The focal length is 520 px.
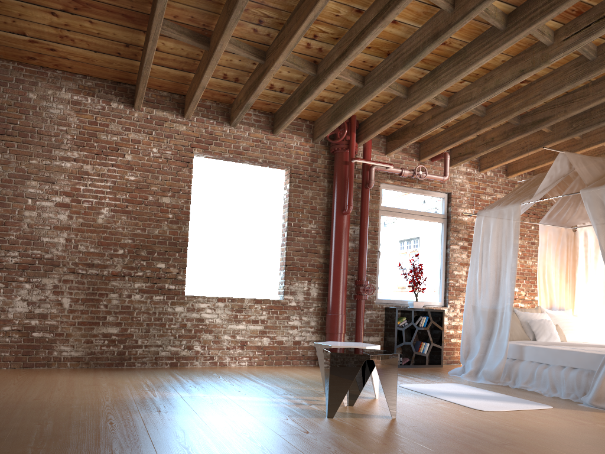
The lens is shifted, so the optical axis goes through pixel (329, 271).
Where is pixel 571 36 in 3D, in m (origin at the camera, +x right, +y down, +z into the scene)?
(2.22, -2.15, 4.77)

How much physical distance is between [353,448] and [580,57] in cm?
468

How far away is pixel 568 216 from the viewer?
7134 mm

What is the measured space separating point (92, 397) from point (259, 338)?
2758 millimetres

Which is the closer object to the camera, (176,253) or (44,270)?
(44,270)

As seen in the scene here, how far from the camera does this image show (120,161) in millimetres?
6188

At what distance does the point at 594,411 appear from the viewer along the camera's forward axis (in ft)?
15.1

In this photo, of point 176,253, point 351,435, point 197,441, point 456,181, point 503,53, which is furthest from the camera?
point 456,181

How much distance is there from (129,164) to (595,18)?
5.09 metres

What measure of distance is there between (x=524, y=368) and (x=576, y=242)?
266 cm

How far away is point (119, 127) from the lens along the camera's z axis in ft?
20.3

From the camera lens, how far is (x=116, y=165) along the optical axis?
6.17 metres

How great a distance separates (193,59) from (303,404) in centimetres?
385

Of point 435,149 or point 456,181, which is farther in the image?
point 456,181

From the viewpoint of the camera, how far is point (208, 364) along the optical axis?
21.4 feet

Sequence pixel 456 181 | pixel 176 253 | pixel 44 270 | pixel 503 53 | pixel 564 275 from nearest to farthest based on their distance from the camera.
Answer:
pixel 503 53 → pixel 44 270 → pixel 176 253 → pixel 564 275 → pixel 456 181

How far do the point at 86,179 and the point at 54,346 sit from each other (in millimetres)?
1927

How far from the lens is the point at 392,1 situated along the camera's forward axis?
428 centimetres

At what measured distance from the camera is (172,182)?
21.1ft

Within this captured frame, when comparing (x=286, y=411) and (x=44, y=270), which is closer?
(x=286, y=411)

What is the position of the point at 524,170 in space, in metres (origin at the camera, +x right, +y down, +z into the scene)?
(3.14, -1.62, 8.34)

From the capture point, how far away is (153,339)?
627 cm

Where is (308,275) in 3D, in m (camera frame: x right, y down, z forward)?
(-0.28, 0.05, 7.14)
